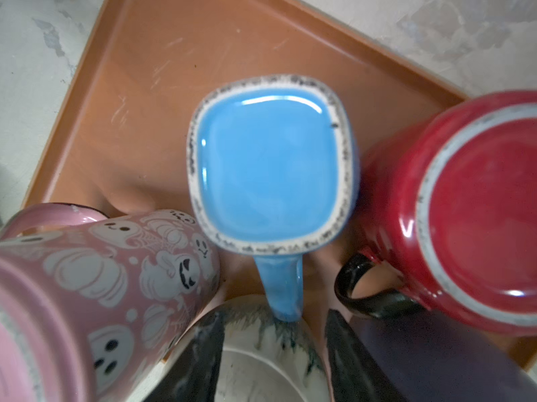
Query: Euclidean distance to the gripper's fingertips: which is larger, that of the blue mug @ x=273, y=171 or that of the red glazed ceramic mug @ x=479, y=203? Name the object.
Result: the red glazed ceramic mug
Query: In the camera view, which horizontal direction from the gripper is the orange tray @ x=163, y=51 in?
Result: left
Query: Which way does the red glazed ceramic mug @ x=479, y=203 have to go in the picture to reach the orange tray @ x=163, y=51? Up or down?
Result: up
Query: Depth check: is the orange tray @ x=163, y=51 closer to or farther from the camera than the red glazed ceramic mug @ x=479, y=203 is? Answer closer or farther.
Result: farther
